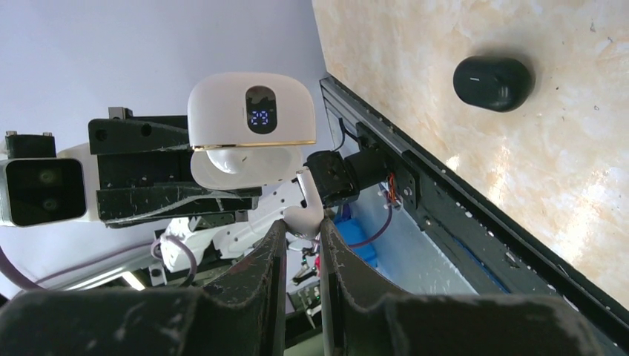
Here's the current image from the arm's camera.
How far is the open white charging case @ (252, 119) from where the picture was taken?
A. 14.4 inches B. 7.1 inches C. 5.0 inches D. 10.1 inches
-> C. 5.0 inches
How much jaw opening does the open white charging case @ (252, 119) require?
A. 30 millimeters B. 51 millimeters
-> B. 51 millimeters
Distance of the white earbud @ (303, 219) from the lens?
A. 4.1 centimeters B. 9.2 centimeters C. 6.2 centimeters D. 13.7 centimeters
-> D. 13.7 centimeters
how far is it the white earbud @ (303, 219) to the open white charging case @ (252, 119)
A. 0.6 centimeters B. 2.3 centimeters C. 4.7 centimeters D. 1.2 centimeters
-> C. 4.7 centimeters
